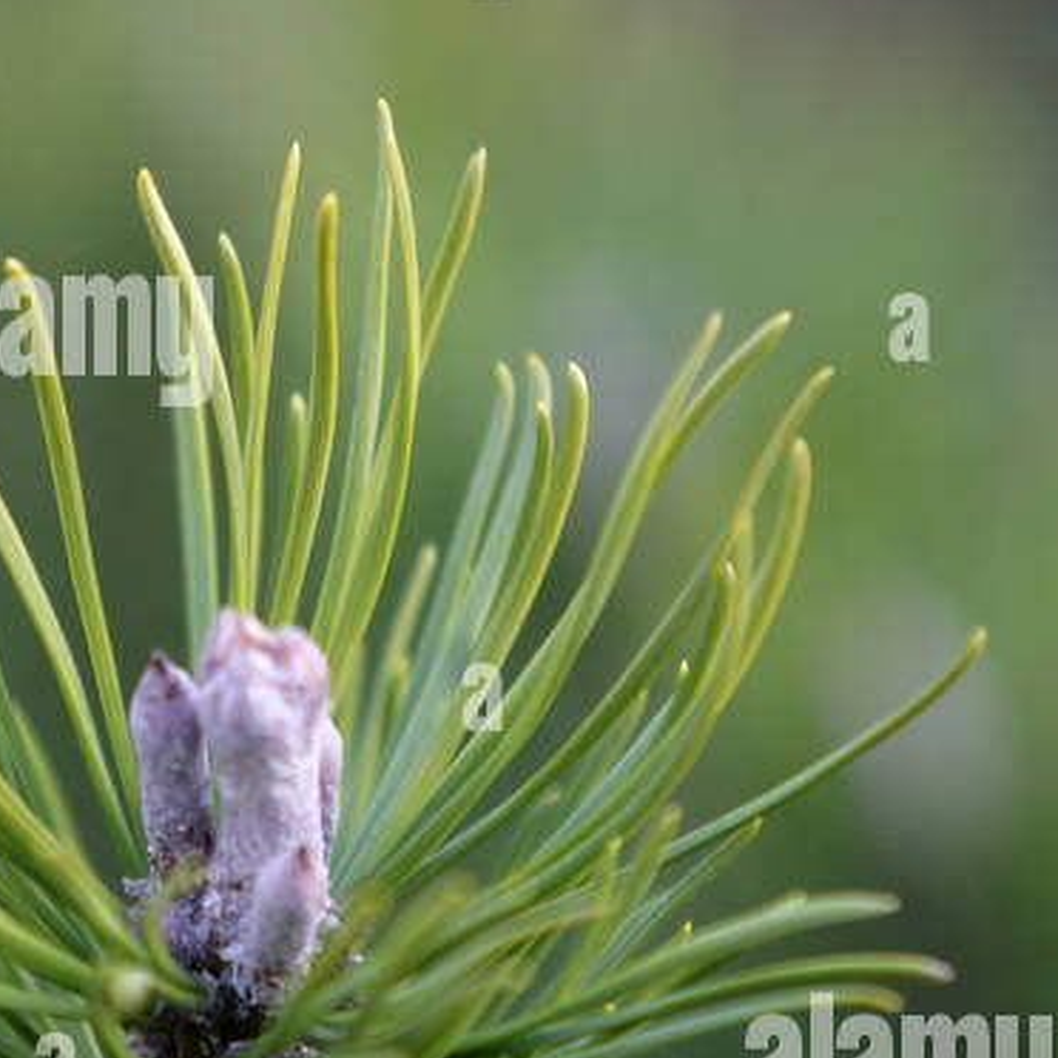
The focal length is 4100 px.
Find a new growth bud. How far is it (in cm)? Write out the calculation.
Pixel: (240, 800)
Edges: (228, 612), (248, 999)
Size in pixels = √((248 − 228)² + (999 − 612)²) = 388 px
Actual size ≈ 2.2 cm
Depth = focal length × actual size / size in pixels = 4100 × 2.2 / 388 = 23.2 cm
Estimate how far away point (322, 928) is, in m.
0.239
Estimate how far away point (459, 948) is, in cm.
23.4
